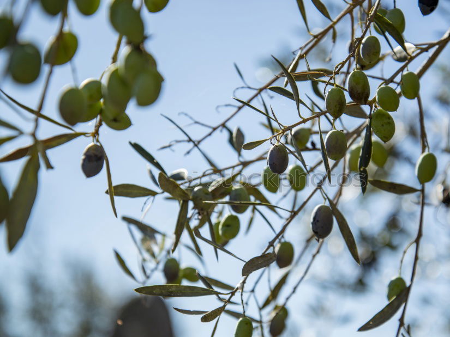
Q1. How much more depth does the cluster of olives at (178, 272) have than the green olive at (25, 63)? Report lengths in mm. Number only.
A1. 255

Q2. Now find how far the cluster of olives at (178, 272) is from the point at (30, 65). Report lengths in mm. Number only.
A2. 286

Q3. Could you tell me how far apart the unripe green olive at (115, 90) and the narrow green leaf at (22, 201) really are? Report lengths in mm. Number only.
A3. 70

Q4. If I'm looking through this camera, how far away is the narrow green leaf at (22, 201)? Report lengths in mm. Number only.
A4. 367

